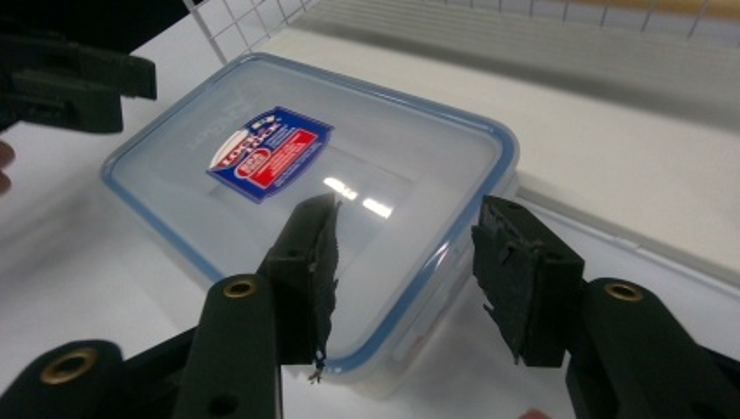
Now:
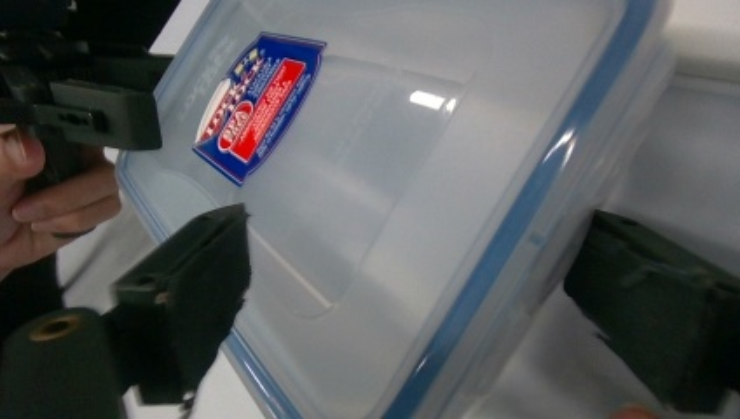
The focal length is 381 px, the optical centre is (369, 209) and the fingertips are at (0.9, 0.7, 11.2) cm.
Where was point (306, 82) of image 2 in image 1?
[318, 147]
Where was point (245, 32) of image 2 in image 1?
[261, 101]
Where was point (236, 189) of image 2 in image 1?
[255, 206]
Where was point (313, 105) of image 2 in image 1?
[320, 164]
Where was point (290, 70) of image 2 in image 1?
[304, 137]
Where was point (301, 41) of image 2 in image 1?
[312, 120]
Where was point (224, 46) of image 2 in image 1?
[239, 106]
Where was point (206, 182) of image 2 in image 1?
[222, 198]
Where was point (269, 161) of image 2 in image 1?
[286, 191]
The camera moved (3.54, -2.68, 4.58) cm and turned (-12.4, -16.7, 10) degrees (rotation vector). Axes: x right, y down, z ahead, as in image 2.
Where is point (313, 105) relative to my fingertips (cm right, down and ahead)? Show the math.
In image 1: (320, 164)
Lens distortion: small
Without the rotation = (320, 164) rotated by (12.4, 16.7, -10) degrees = (417, 76)
Disparity in x = 417 - 313 = 104 px
Pixels from centre = 417 - 369 = 48 px
Depth = (focal length * move right - pixels from centre * move ahead) / disparity = (381 * 3.54 - 48 * 4.58) / 104 = (1348.74 - 219.84) / 104 = 1128.9 / 104 = 10.9 cm
Right of the camera = (x - centre x) * depth / focal length = (313 - 369) * 10.9 / 381 = -1.6 cm
Down from the camera = (y - centre y) * depth / focal length = (105 - 209) * 10.9 / 381 = -3.0 cm
Offset = (right, down, depth) - fingertips = (-1.6, -3.0, 10.9) - (0.9, 0.7, 11.2) = (-2.5, -3.7, -0.3) cm
Between the fingers? no
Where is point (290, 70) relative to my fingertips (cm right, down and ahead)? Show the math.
In image 1: (304, 137)
Lens distortion: small
Without the rotation = (304, 137) rotated by (12.4, 16.7, -10) degrees = (395, 51)
Disparity in x = 395 - 290 = 105 px
Pixels from centre = 395 - 369 = 26 px
Depth = (focal length * move right - pixels from centre * move ahead) / disparity = (381 * 3.54 - 26 * 4.58) / 105 = (1348.74 - 119.08) / 105 = 1229.66 / 105 = 11.7 cm
Right of the camera = (x - centre x) * depth / focal length = (290 - 369) * 11.7 / 381 = -2.4 cm
Down from the camera = (y - centre y) * depth / focal length = (70 - 209) * 11.7 / 381 = -4.3 cm
Offset = (right, down, depth) - fingertips = (-2.4, -4.3, 11.7) - (0.9, 0.7, 11.2) = (-3.3, -5.0, 0.5) cm
Between the fingers? no
